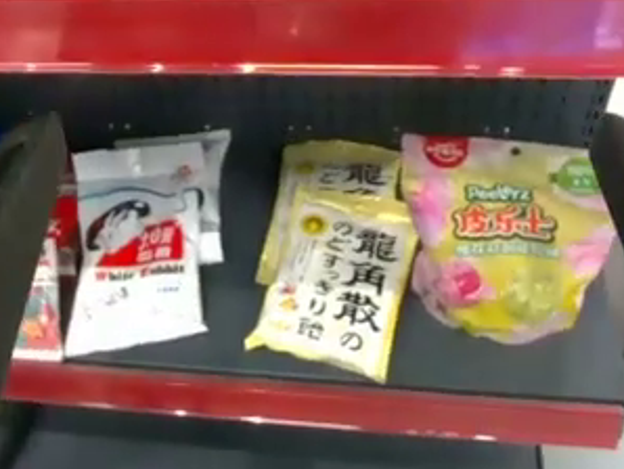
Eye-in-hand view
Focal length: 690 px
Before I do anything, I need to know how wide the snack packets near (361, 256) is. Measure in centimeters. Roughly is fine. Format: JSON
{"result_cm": 12}
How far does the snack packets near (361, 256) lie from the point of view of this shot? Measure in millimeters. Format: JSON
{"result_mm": 680}
